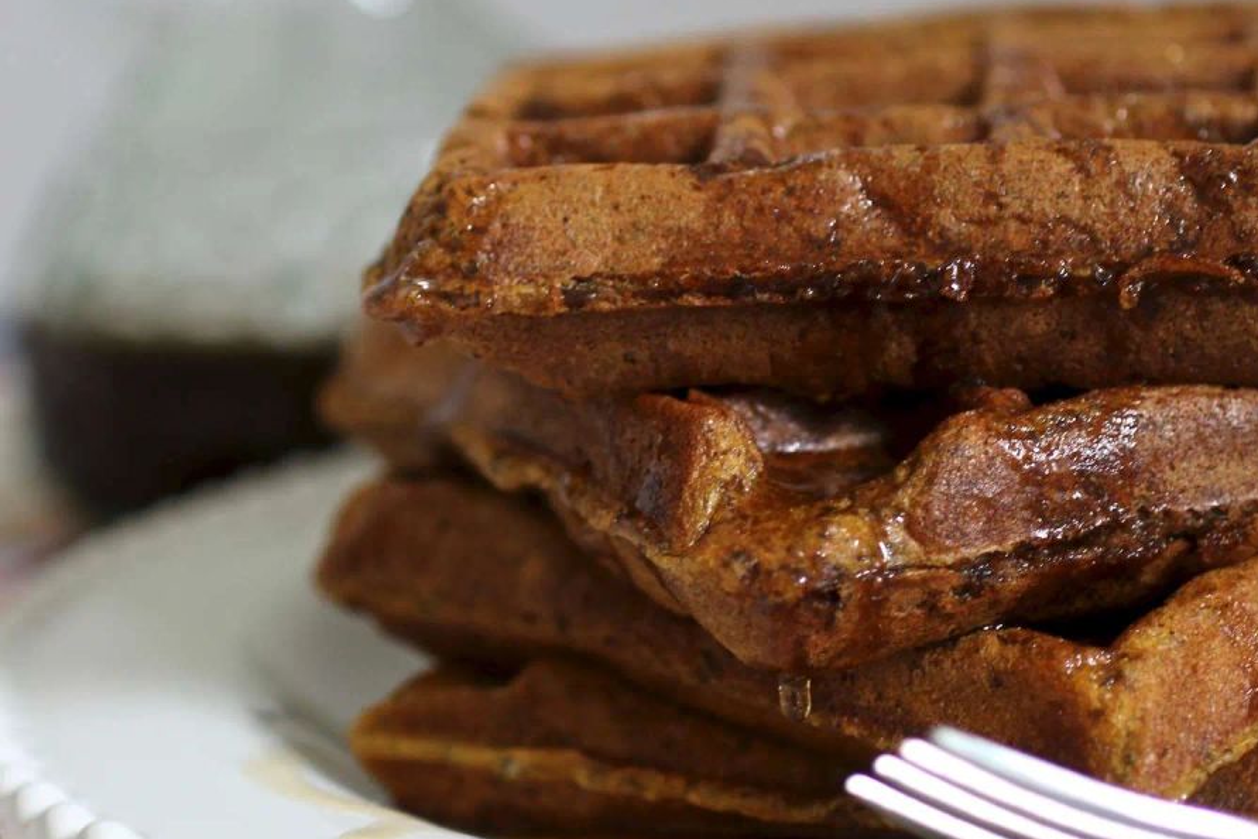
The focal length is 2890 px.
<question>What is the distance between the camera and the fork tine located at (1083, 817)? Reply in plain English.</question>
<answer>Around 27.3 centimetres.</answer>
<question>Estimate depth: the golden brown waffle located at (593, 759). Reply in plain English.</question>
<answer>31.4 centimetres from the camera.</answer>
